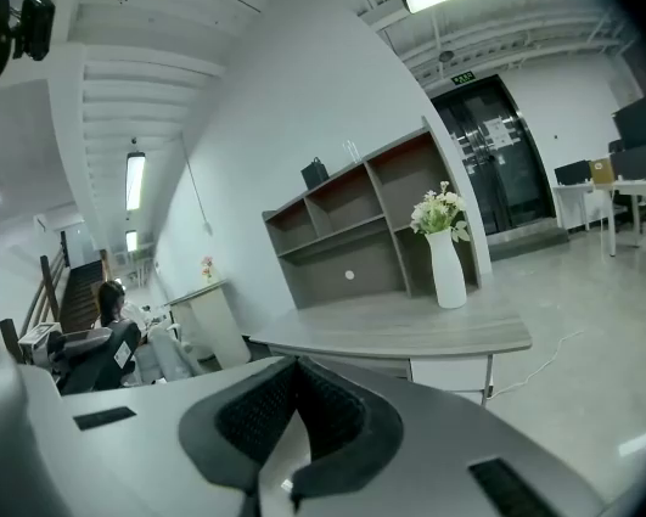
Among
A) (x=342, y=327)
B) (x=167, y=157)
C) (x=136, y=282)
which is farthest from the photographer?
(x=136, y=282)

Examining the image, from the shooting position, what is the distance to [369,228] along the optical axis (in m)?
0.743

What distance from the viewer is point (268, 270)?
1.185 m

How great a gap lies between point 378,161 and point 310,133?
0.381 metres

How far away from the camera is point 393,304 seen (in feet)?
2.132

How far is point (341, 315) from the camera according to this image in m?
0.725

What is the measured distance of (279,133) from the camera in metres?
0.851

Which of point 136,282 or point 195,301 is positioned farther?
point 136,282

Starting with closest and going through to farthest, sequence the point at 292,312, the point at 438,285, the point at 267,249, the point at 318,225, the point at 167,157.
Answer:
the point at 438,285 → the point at 318,225 → the point at 292,312 → the point at 267,249 → the point at 167,157

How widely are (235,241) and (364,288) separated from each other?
3.318ft

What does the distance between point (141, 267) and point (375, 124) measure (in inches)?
168.57

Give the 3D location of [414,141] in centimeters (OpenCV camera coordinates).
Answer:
(30.3, -38.0, 52.0)

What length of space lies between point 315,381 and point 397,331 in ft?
1.540

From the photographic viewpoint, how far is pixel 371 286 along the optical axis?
824 mm

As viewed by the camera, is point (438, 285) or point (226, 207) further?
point (226, 207)

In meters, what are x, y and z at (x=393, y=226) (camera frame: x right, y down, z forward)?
(0.244, -0.109, 0.616)

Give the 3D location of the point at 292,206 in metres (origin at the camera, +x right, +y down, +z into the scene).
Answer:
(-0.140, -0.246, 0.835)

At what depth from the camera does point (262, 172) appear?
3.230 ft

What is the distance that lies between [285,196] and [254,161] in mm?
331

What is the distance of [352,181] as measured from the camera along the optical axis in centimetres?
73.3

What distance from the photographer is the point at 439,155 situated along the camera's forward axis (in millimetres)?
522

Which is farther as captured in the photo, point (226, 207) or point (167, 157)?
point (167, 157)

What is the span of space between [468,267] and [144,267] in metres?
4.526
